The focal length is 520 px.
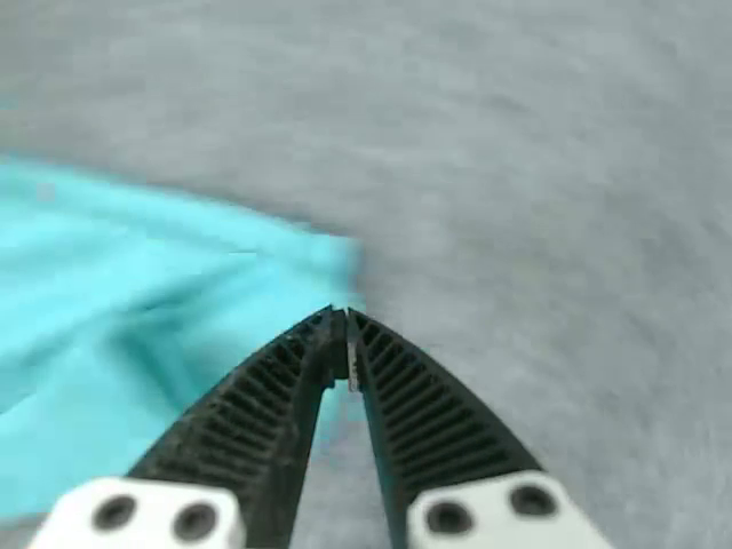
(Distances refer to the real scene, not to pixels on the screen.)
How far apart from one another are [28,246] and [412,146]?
0.147 meters

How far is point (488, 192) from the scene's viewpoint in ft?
0.691

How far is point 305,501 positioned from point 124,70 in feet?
0.602

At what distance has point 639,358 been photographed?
23.1 cm

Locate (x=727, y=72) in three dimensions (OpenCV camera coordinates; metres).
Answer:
(0.155, -0.082, 0.217)

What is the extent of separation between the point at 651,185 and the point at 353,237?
128 mm

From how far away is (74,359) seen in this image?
195mm

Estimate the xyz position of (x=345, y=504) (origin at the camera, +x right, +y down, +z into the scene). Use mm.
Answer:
(-6, 102, 223)

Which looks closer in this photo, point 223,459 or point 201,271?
point 223,459

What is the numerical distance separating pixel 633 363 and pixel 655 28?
0.141 meters

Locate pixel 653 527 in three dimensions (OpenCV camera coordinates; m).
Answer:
(0.139, 0.124, 0.246)

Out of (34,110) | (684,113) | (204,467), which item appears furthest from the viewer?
(684,113)

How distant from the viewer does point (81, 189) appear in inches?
7.43

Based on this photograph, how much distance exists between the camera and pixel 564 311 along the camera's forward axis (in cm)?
22.3

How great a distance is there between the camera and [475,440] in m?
0.088

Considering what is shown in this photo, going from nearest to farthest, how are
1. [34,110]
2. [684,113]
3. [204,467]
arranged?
[204,467] < [34,110] < [684,113]

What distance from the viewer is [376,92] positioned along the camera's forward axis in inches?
7.83

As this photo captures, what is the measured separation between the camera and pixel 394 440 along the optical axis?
0.091 metres

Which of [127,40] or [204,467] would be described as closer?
[204,467]

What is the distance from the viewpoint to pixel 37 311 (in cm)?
19.2

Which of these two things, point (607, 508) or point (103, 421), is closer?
point (103, 421)

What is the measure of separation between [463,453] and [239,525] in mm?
37
